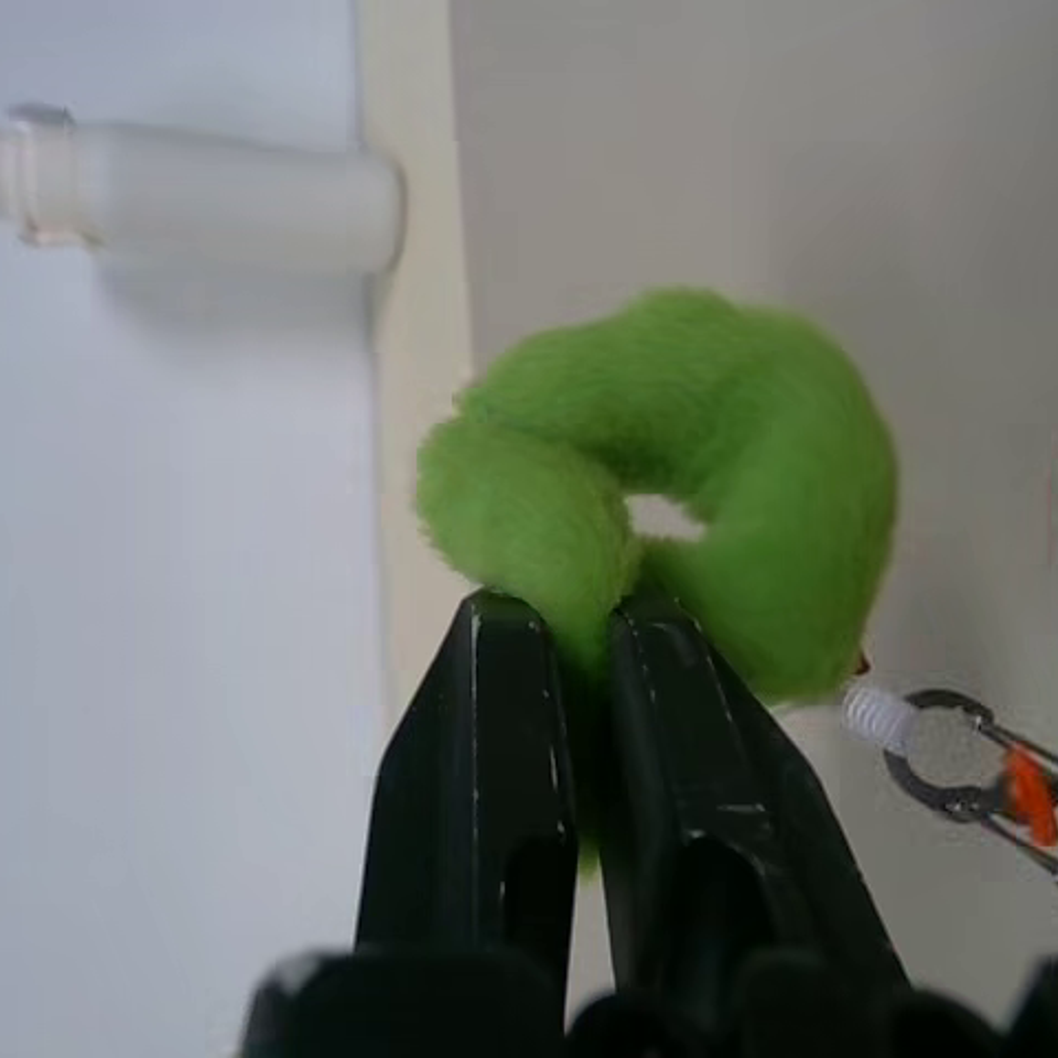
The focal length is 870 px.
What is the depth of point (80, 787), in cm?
55.0
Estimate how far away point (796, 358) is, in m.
0.10
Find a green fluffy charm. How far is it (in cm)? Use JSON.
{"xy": [695, 397], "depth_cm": 9.8}
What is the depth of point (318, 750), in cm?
59.0
